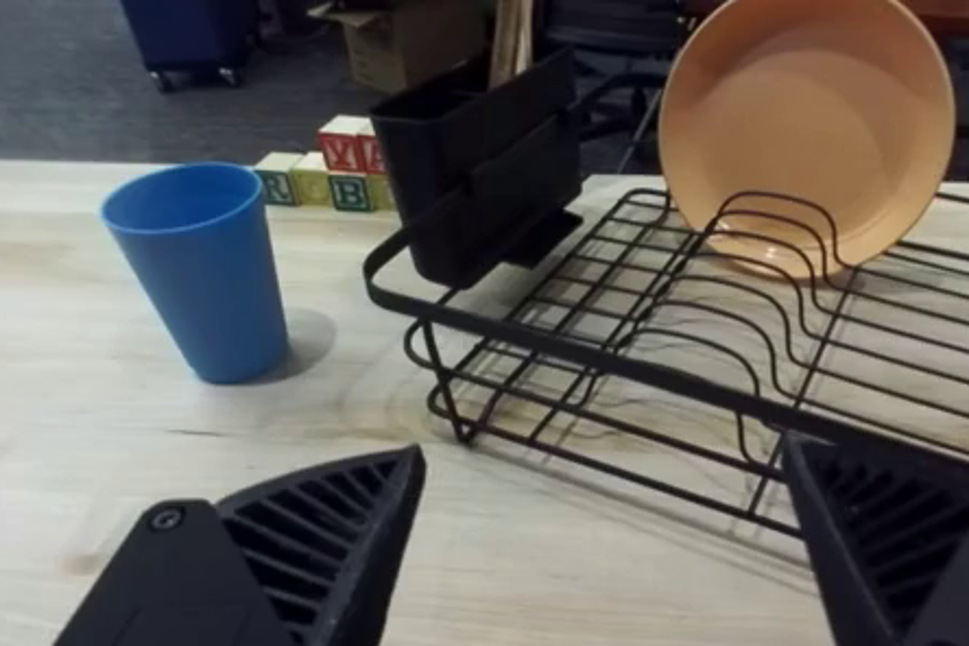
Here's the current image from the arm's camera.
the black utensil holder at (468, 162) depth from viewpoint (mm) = 421
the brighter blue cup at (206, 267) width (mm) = 67
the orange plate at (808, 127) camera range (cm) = 50
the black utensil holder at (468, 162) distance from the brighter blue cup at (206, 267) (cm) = 14
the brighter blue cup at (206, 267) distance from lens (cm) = 39
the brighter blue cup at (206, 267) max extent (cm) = 12
